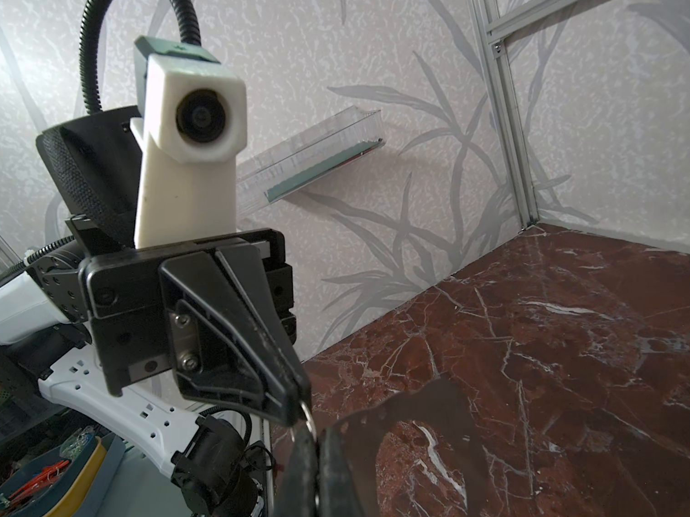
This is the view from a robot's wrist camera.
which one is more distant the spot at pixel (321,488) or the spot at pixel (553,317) It's the spot at pixel (553,317).
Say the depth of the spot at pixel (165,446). The spot at pixel (165,446) sits about 350 mm away.
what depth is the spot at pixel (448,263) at It's roughly 808 mm from the lens.
